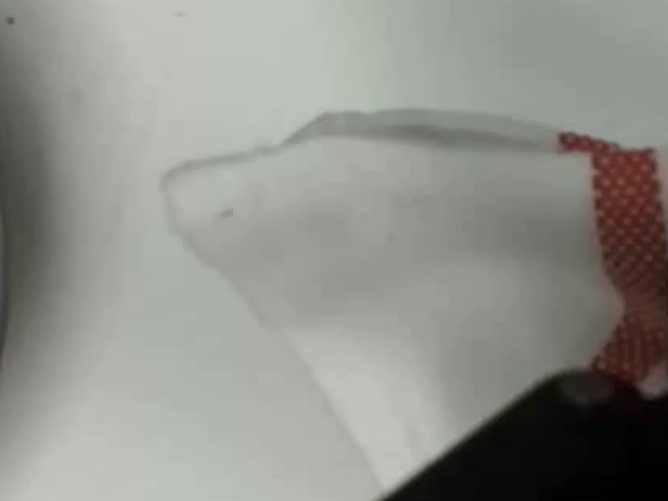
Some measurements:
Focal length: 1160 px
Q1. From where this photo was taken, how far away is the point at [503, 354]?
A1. 17.7 centimetres.

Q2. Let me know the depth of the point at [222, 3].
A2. 35.3 centimetres.

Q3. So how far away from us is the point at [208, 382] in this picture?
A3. 38.6 centimetres.

